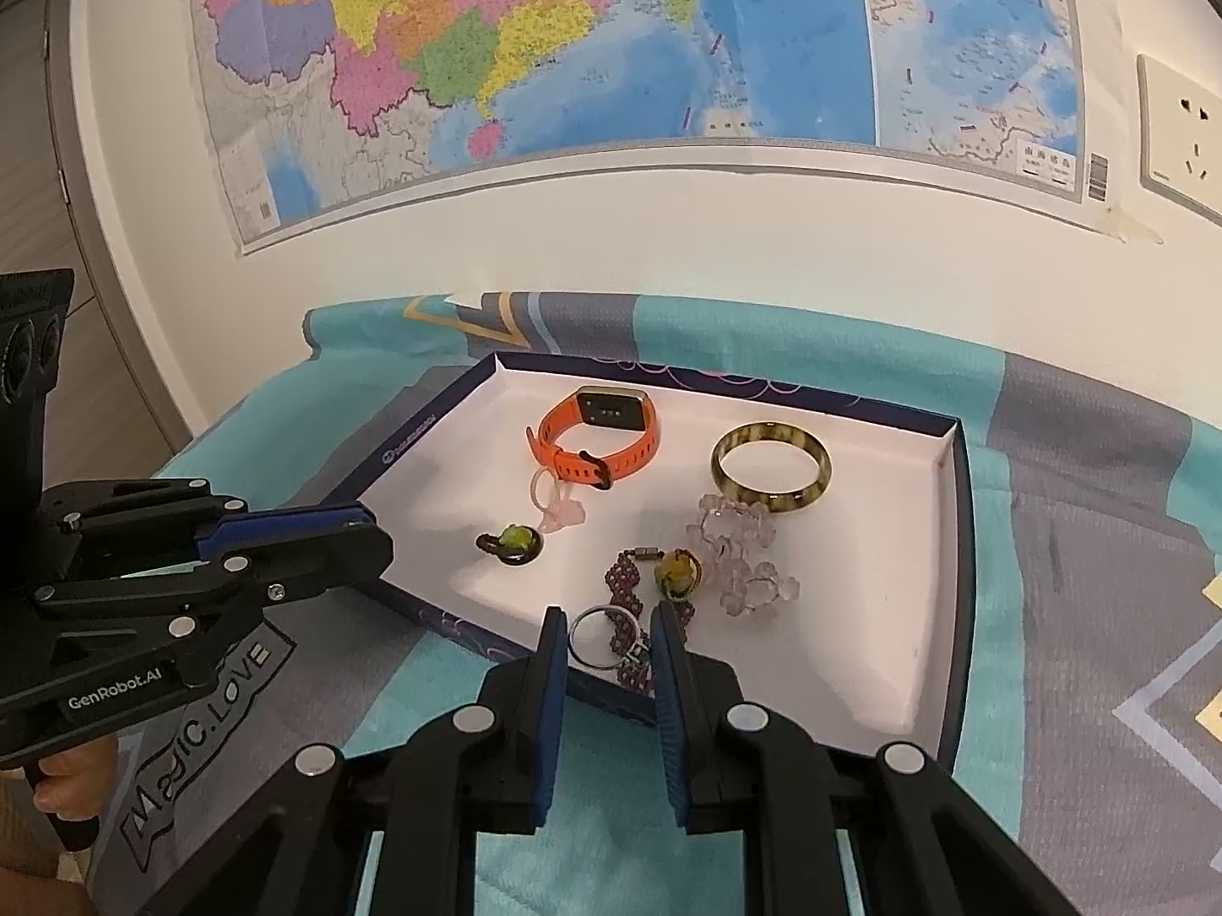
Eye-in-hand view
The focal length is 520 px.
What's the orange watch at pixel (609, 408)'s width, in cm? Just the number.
6.7
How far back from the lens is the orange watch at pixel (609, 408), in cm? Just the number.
29.3
